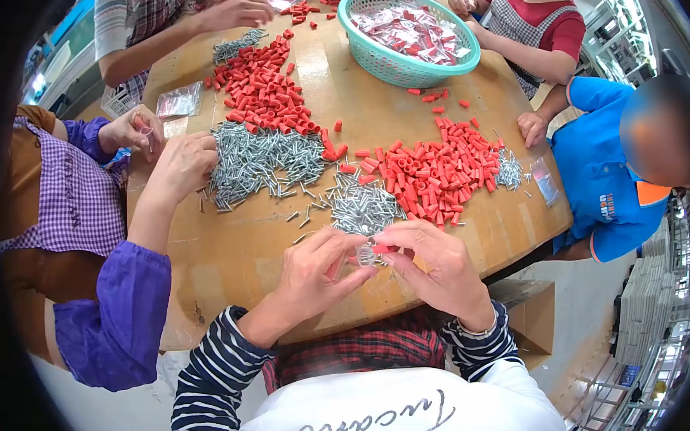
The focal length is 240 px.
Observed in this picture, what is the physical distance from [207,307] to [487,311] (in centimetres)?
37.0

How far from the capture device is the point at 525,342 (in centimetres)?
80.5

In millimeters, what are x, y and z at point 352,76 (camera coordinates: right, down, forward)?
(9, -256, 388)

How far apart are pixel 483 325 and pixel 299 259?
22.7cm

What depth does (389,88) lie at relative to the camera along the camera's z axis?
1.296 feet

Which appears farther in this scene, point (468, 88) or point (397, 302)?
point (468, 88)

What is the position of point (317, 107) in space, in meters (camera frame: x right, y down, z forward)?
(-0.049, -0.180, 0.371)

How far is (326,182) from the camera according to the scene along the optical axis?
34.7cm

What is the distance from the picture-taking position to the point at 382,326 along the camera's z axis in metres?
0.352

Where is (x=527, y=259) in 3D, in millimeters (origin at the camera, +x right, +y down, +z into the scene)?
(593, 153, 607)

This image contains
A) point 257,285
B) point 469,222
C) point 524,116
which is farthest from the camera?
point 524,116

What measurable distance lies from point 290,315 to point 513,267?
0.695m

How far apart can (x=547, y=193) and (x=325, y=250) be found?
0.516 m

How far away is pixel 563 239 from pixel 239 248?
0.811 meters

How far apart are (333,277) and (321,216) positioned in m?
0.110

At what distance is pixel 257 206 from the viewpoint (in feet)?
1.079

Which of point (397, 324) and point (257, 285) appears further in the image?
point (397, 324)

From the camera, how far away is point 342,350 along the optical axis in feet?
1.035

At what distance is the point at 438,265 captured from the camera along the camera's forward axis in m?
0.197

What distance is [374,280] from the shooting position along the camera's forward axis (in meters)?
0.329

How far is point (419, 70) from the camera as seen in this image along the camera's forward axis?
31.6 centimetres

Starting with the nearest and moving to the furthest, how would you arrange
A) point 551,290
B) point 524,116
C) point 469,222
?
1. point 469,222
2. point 524,116
3. point 551,290

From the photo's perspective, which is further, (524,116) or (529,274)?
(529,274)
